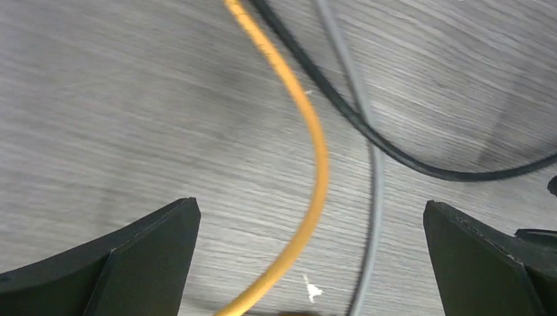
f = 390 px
<question>For this image, determine the depth of the spot at (541, 154). (in mm) Leave out the unit.</question>
<answer>242</answer>
<question>For this image, determine the depth of the spot at (151, 190). (in mm) Leave out the unit.</question>
<answer>211</answer>
<question>For this image, determine the depth of the spot at (108, 171). (in mm) Leave out the unit.</question>
<answer>204</answer>
<question>For this image, determine the depth of the spot at (546, 183). (in mm) Leave out the unit.</question>
<answer>250</answer>
<question>For this image, determine the depth of the spot at (538, 167). (in mm) Leave out the unit.</question>
<answer>242</answer>
<question>For this image, determine the depth of the spot at (335, 303). (in mm) Leave out the unit.</question>
<answer>255</answer>
